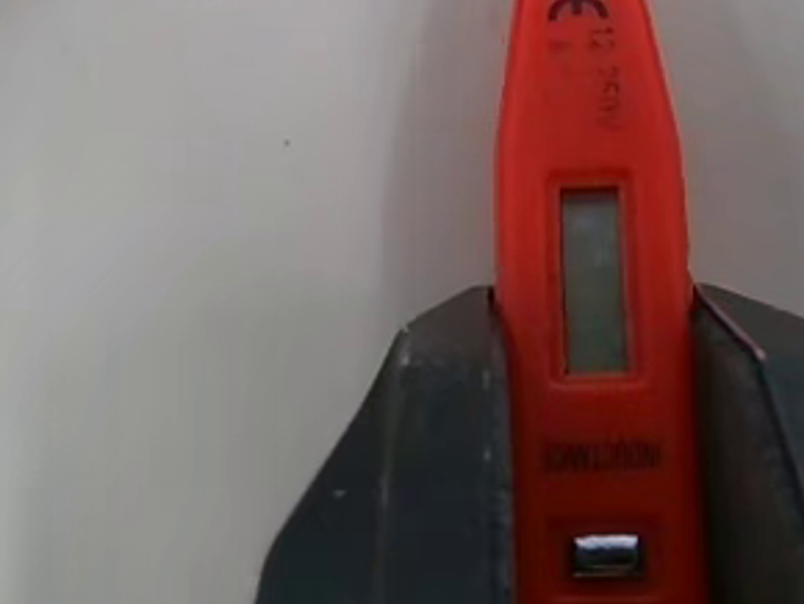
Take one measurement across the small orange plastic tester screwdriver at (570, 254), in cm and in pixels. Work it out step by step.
Physical size ≈ 1.5 cm
Edges: (501, 257), (686, 250)
Apparent size = √((686 − 501)² + (257 − 250)²) = 185 px
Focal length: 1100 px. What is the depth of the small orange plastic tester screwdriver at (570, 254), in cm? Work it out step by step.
Depth = focal length × physical size / apparent size = 1100 × 1.5 / 185 = 8.9 cm
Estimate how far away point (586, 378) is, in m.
0.087
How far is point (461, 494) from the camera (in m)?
0.066
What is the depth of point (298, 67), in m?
0.109
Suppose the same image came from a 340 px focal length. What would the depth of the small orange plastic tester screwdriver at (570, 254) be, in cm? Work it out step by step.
Depth = focal length × physical size / apparent size = 340 × 1.5 / 185 = 2.8 cm
